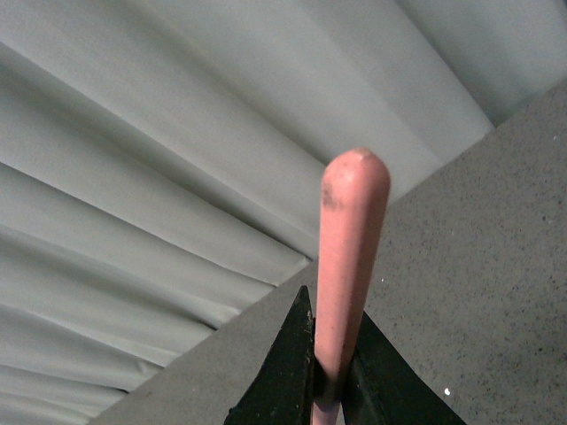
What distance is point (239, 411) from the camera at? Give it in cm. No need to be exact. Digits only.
6
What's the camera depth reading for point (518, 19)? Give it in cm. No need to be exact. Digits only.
35
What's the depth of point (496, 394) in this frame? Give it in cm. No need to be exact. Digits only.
29
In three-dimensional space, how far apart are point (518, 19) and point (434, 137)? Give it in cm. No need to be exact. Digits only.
14
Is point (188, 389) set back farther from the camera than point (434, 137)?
Yes.
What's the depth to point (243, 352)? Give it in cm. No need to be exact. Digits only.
58
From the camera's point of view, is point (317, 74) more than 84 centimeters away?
No.
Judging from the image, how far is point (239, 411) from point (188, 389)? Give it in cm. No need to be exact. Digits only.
68
